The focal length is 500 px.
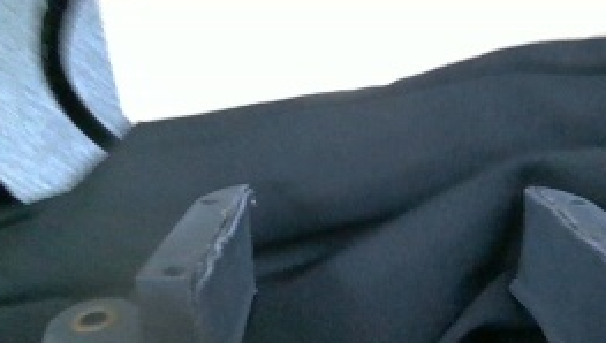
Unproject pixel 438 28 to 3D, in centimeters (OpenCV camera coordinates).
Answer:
(4.7, -4.9, 17.2)

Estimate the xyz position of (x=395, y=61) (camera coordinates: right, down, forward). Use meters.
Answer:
(0.032, -0.038, 0.170)

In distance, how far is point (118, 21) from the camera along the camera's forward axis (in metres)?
0.185

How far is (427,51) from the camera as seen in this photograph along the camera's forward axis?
0.558ft

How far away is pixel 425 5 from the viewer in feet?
0.574

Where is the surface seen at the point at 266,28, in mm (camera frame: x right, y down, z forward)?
(-12, -50, 179)

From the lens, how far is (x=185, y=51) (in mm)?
180

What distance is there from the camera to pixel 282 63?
6.87 inches

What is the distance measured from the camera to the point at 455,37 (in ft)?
0.560

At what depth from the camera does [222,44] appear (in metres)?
0.179

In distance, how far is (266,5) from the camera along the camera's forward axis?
0.181 m

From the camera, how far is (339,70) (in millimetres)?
172
